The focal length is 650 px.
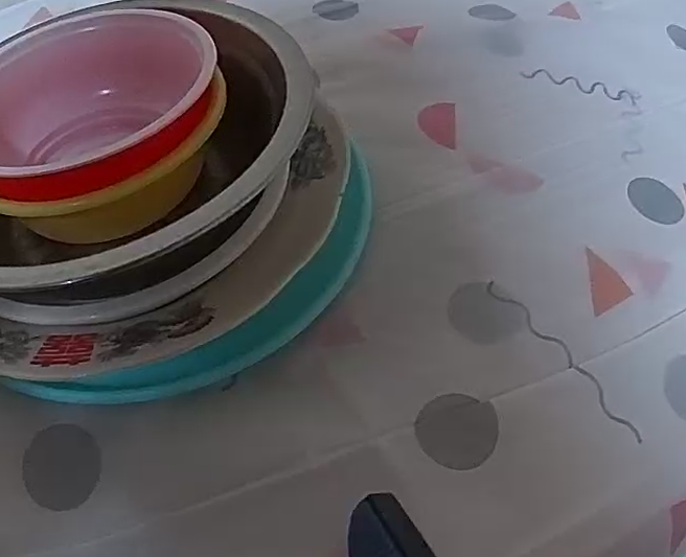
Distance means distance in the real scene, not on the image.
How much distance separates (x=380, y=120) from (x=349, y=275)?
0.348ft

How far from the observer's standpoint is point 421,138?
0.305 metres

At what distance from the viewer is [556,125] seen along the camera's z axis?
1.027 feet

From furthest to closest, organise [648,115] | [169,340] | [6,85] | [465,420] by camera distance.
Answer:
[648,115] → [6,85] → [465,420] → [169,340]

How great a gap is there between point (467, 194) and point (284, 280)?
0.369 feet

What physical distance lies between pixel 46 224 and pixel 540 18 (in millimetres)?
328

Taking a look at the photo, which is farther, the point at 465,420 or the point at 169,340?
the point at 465,420

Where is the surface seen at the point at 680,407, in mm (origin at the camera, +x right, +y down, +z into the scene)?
(132, 44, 218)

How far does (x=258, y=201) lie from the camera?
0.710 ft

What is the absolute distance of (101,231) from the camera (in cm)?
21.7

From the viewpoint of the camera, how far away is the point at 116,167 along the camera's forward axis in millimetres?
199

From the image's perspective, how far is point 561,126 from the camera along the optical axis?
1.027 ft

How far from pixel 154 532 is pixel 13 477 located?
0.186 feet

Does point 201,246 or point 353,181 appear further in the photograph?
point 353,181

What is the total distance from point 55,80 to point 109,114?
3.0cm

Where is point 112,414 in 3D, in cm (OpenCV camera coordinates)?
(-7.9, 4.8, 21.1)

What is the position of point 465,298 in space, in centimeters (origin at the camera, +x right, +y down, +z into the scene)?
(4.8, 0.7, 24.6)

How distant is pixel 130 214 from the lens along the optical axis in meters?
0.216

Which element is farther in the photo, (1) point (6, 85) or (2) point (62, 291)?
(1) point (6, 85)

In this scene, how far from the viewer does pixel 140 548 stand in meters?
0.182

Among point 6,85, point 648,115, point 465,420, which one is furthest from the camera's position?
point 648,115

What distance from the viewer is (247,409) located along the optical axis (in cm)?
21.4

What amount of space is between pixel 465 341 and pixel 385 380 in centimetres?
3.5
